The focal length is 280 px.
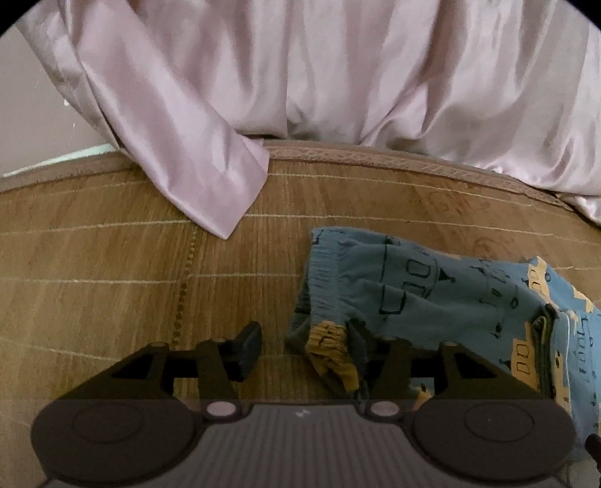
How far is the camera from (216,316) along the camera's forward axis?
0.164 metres

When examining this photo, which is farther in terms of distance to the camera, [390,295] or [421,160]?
[421,160]

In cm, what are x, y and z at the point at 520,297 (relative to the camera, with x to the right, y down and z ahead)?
(17.6, 3.3, 17.3)

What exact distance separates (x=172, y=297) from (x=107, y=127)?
0.391 feet

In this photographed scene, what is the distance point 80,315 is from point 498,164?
58.0cm

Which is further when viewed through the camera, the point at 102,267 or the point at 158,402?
the point at 102,267

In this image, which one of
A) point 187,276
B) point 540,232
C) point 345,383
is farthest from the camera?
point 540,232

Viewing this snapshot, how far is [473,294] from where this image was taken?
166mm

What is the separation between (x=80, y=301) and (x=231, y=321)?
118 mm

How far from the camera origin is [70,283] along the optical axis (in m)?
0.160

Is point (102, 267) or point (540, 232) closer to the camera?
point (102, 267)

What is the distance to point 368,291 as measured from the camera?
0.529 feet

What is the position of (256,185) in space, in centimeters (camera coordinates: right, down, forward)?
(-4.1, -6.4, 23.7)

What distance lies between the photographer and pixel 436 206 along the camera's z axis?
0.893ft

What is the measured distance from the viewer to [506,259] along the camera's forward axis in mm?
237

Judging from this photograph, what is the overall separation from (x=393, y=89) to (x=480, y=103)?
0.116 metres

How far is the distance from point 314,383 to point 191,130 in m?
0.184

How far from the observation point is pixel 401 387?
64mm

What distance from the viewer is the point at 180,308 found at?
0.165m

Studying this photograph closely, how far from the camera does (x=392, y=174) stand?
11.75 inches

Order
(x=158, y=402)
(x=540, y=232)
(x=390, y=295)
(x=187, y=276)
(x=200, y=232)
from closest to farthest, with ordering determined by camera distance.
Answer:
(x=158, y=402) < (x=390, y=295) < (x=187, y=276) < (x=200, y=232) < (x=540, y=232)

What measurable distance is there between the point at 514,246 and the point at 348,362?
10.44 inches

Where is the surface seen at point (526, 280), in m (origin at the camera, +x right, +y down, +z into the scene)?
(0.219, 0.022, 0.206)
